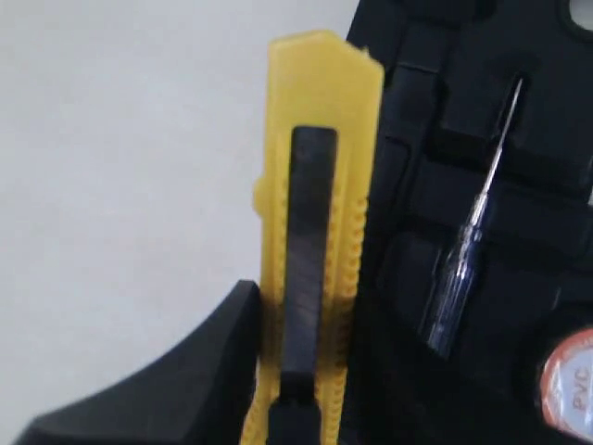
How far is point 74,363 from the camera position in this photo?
0.808 ft

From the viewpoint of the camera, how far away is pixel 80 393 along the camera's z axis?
24.3 centimetres

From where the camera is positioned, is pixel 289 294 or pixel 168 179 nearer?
pixel 289 294

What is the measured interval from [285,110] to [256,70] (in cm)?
16.5

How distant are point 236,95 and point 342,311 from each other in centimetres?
16.8

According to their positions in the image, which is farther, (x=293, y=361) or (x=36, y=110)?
(x=36, y=110)

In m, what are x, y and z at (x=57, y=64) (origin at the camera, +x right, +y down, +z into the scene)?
(-0.140, -0.083, 0.272)

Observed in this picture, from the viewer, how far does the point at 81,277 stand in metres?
0.253

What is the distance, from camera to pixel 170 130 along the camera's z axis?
25.3 cm

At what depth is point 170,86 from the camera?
257 mm

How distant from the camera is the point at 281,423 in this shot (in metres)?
0.115

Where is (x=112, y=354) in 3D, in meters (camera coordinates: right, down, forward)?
(-0.096, 0.079, 0.243)

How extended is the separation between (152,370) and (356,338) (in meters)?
0.050

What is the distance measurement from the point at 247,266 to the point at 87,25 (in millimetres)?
173

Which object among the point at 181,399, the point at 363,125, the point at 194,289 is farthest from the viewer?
the point at 194,289

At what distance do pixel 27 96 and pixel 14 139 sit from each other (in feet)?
0.087

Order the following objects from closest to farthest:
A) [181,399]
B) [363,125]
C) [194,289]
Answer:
[181,399]
[363,125]
[194,289]

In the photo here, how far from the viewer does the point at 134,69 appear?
10.32 inches

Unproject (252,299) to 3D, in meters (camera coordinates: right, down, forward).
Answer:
(-0.010, 0.022, 0.105)

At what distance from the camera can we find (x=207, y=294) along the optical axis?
0.237 metres

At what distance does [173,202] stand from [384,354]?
0.186 metres

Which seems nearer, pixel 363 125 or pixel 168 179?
pixel 363 125

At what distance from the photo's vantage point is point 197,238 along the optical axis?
0.795 feet
